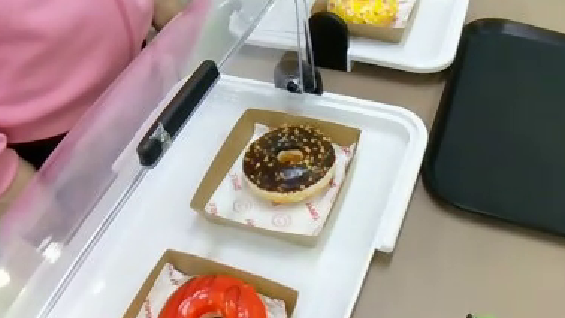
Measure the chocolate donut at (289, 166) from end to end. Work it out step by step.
Actual size ≈ 9.2 cm
Endpoints: (242, 164), (335, 164)
Apparent size = 335 - 242 = 93 px
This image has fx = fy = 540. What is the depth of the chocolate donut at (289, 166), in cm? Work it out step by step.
Depth = focal length × actual size / apparent size = 540 × 9.2 / 93 = 53.4 cm
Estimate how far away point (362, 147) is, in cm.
57.0
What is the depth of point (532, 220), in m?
0.49
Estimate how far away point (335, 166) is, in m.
0.54
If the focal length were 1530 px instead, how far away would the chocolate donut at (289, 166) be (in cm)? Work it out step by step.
Depth = focal length × actual size / apparent size = 1530 × 9.2 / 93 = 151.4 cm
